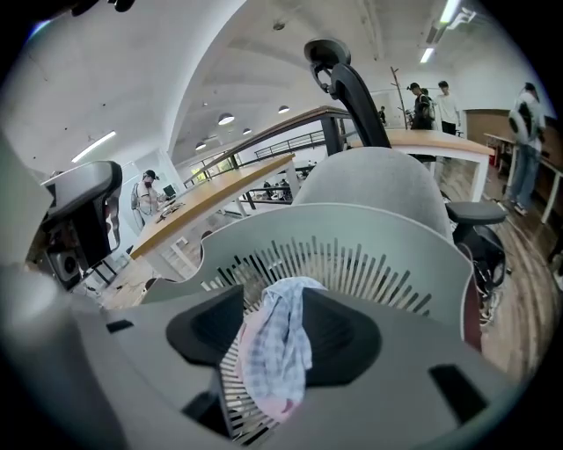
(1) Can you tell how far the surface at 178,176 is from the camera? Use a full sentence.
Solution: The distance from the camera to the surface at 178,176 comes out to 137.1 in.
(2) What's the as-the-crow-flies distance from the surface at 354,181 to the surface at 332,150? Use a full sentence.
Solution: A straight line from the surface at 354,181 to the surface at 332,150 would be 30.3 in long.
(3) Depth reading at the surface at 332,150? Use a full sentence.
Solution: From the lens, the surface at 332,150 is about 32.2 in away.
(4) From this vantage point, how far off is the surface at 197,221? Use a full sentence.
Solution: The distance from the camera to the surface at 197,221 is 19.0 in.
